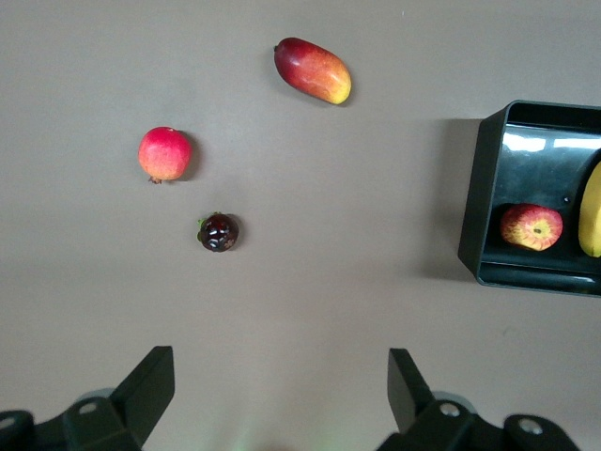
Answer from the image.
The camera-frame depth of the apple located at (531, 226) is 50.4 centimetres.
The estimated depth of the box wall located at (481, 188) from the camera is 50.9 centimetres.
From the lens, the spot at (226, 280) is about 61.9 centimetres away.
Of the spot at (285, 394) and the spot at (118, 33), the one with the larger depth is the spot at (285, 394).
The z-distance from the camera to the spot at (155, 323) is 64.2 centimetres.
